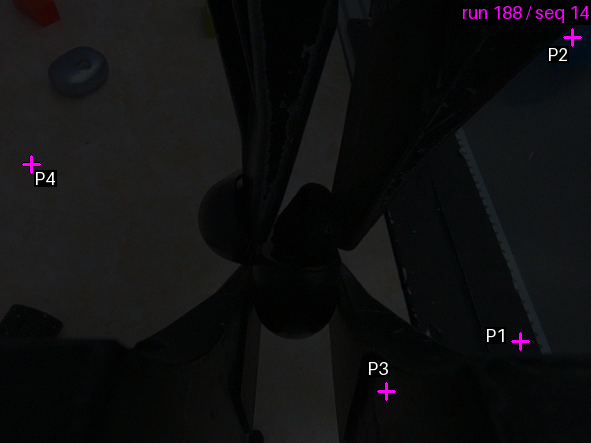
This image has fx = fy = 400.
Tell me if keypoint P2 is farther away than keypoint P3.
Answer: Yes
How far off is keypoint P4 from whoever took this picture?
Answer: 38.4 cm
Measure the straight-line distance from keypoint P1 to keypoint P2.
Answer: 44.9 cm
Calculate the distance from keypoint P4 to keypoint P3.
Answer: 43.7 cm
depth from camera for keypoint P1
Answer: 37.3 cm
